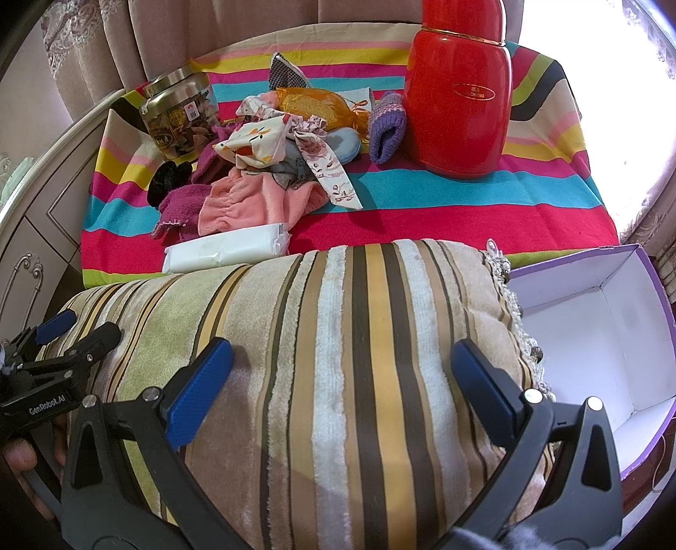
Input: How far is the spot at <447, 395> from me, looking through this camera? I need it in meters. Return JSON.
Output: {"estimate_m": 0.093}
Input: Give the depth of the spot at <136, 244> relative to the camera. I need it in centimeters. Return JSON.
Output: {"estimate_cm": 28.3}
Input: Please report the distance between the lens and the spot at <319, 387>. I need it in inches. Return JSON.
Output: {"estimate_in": 3.9}
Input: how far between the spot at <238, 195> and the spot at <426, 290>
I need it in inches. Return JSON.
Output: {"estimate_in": 8.2}
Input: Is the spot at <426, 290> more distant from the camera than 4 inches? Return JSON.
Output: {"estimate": true}
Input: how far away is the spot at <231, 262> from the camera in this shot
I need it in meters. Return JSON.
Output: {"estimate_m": 0.209}
